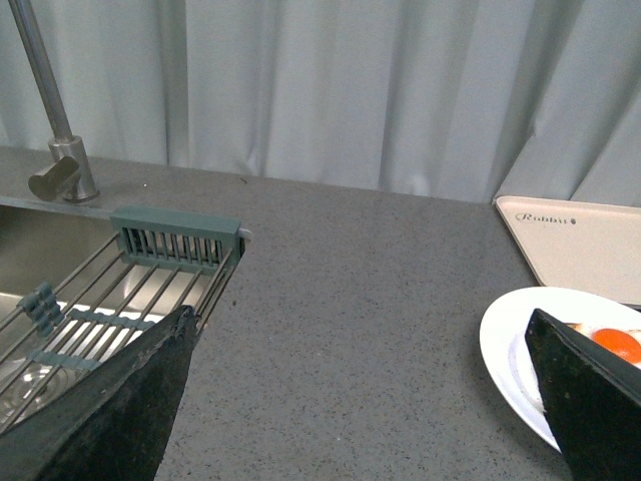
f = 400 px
[INFO] the tap at <55, 149> camera distance: 57 cm
[INFO] the sink at <41, 250> range from camera: 58 cm
[INFO] sensor-to-point at <162, 297> distance: 51 cm
[INFO] the point at <484, 387> observed depth: 38 cm
[INFO] the point at <582, 301> camera range: 45 cm
[INFO] farther from camera (the point at <506, 340> vs the point at <132, 257>): the point at <132, 257>
[INFO] camera depth of the point at <298, 302>: 46 cm
[INFO] the point at <421, 320> camera distance: 45 cm
